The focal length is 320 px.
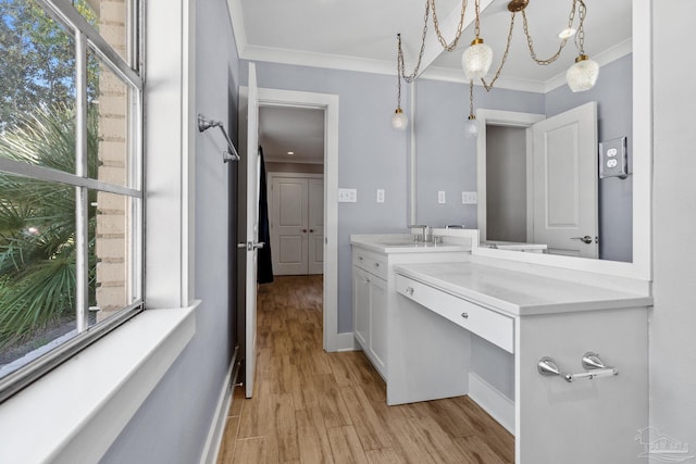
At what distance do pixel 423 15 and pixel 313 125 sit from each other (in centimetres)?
231

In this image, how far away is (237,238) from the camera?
2.26 meters

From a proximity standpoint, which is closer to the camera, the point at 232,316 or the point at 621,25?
the point at 621,25

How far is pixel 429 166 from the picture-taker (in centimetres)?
238

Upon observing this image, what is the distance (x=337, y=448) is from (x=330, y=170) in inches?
70.0

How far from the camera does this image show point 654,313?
970 millimetres

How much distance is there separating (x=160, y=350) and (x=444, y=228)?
6.30 ft

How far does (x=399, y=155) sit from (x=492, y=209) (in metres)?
1.04

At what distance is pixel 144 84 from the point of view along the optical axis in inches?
32.6

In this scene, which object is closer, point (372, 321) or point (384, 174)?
point (372, 321)

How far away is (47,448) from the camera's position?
34cm

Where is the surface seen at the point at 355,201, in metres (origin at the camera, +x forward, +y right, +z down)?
(2.54, 0.06, -0.24)

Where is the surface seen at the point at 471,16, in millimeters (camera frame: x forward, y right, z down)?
(1793, 687, -1198)

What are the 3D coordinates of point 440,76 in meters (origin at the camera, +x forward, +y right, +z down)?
(2.23, 0.64, -1.08)

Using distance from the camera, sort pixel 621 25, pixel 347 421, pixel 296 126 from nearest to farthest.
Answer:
pixel 621 25 → pixel 347 421 → pixel 296 126

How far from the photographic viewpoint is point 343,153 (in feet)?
8.25

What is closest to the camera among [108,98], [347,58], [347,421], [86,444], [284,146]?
[86,444]

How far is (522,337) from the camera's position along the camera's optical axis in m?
0.91

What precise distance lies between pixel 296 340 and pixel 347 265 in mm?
789

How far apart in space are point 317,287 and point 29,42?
4.77m

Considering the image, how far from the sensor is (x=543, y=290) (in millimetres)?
1105

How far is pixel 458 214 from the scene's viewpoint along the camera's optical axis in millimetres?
2123
